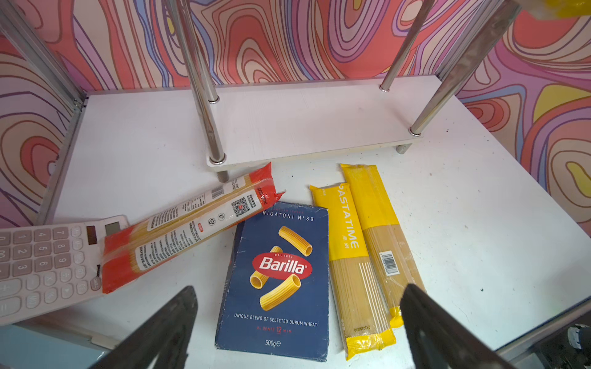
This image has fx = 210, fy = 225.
<question>Which side of the calculator do I nudge, left or right, so it ends up closer to the middle of the image?</question>
<answer>left</answer>
<question>Would the NumPy slice img[:, img.shape[1] // 2:] include the calculator?</question>
<answer>no</answer>
